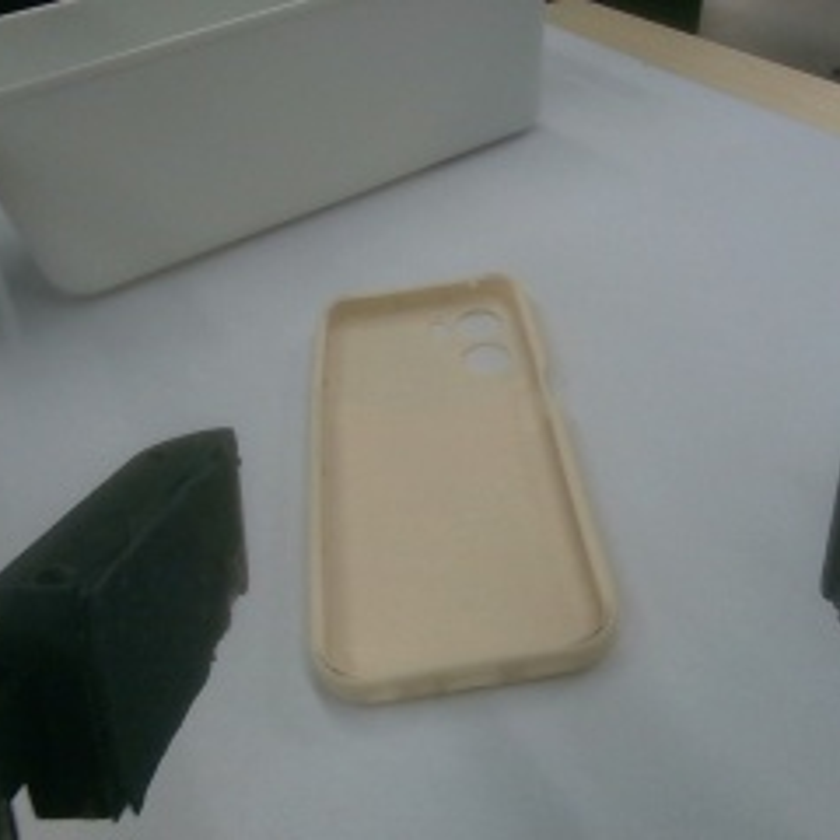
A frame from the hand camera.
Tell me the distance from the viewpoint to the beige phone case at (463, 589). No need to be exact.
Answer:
around 22 cm
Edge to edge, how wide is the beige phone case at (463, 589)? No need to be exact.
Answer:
around 8 cm
